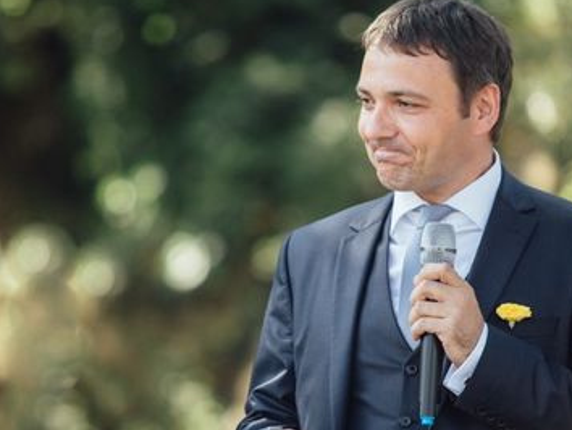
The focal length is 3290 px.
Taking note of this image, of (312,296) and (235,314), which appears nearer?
(312,296)

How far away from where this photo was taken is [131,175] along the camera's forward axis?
28.6 m

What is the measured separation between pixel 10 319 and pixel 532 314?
2062cm

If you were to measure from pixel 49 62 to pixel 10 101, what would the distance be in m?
0.68

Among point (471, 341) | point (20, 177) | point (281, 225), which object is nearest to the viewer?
point (471, 341)

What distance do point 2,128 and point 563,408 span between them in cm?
2474

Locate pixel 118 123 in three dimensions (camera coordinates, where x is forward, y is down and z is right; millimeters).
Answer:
(28289, -786, -1439)

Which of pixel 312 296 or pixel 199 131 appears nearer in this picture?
pixel 312 296

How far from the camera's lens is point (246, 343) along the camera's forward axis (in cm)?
2674

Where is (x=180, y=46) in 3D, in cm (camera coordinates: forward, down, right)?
(2811, -144, -90)

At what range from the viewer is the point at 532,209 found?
695 cm

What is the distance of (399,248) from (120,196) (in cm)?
2203

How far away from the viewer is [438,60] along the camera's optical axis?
6.87 metres

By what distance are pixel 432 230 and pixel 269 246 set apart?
1894cm

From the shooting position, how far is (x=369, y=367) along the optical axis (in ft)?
22.6

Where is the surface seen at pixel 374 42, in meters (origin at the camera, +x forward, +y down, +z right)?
(6.95, -0.36, 0.19)

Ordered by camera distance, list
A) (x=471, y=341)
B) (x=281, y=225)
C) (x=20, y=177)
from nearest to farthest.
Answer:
1. (x=471, y=341)
2. (x=281, y=225)
3. (x=20, y=177)

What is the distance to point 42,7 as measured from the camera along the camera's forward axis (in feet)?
95.4

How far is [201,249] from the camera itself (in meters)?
26.6

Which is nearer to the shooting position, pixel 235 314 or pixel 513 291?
pixel 513 291

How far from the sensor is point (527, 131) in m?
20.3

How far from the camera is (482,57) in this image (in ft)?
22.8

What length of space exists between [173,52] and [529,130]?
330 inches
